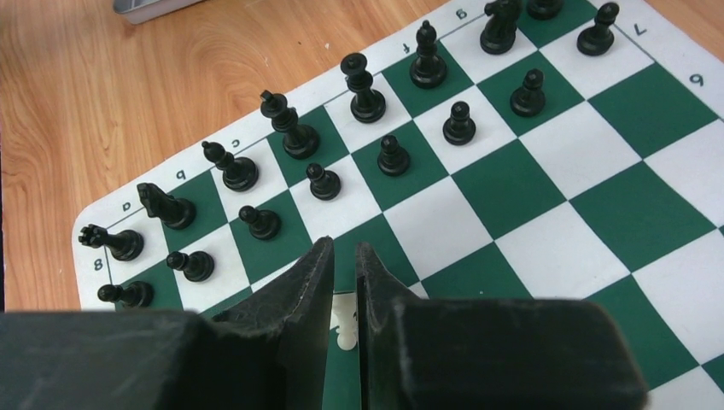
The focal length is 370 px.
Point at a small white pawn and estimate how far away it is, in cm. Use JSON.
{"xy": [345, 299], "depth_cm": 16.7}
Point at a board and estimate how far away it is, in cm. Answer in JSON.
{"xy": [566, 208], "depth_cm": 16.0}
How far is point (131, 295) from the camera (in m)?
0.182
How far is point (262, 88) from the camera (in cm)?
22.3
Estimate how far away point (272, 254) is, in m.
0.183
